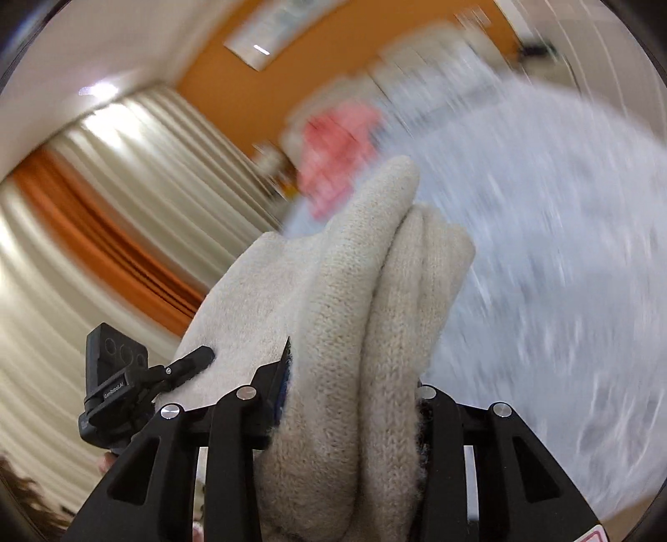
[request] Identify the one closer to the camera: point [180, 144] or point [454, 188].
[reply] point [454, 188]
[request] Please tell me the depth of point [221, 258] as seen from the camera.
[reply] ~1.71 m
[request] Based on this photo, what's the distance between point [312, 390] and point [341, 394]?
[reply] ~0.01 m
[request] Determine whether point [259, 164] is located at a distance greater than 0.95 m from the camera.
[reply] yep
